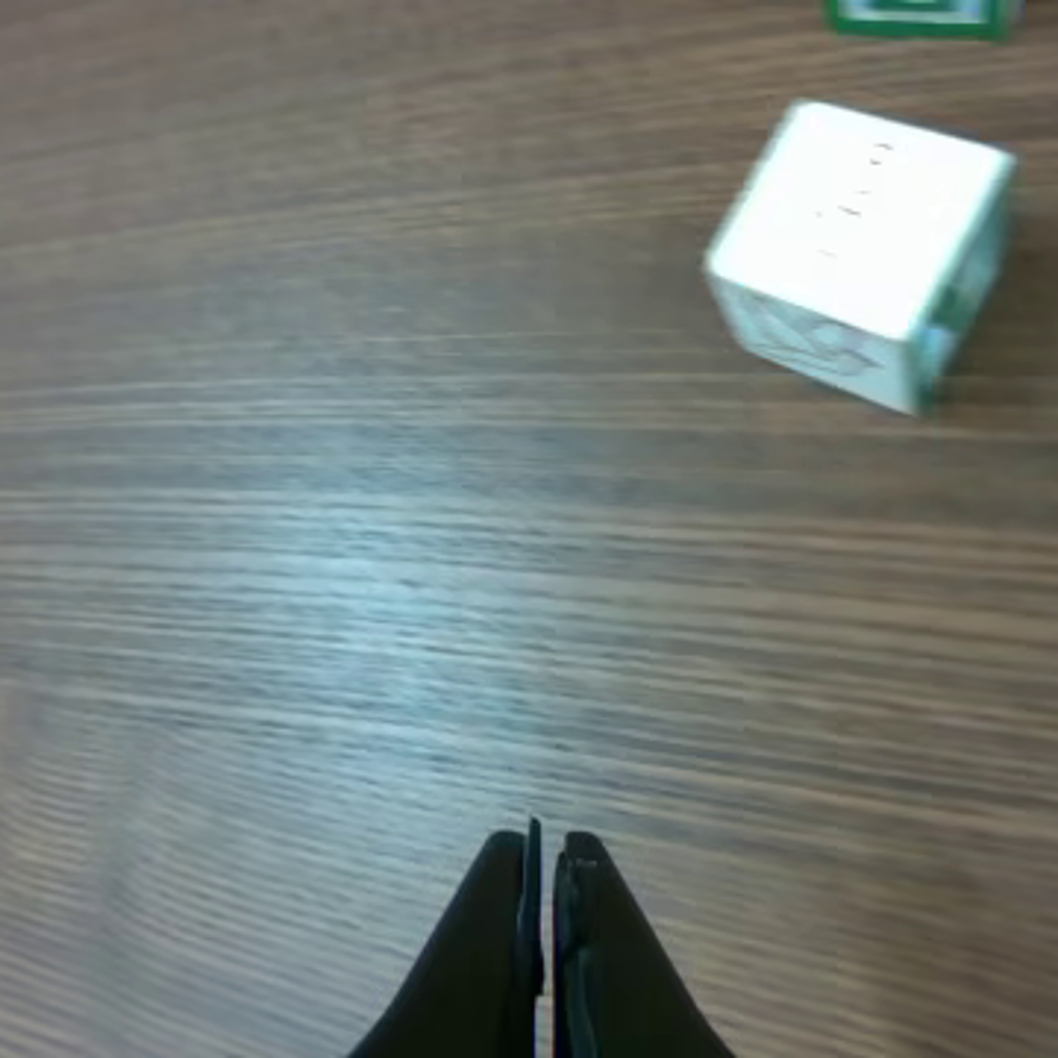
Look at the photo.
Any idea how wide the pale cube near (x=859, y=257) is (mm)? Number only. 43
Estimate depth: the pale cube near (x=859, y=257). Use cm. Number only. 13.4
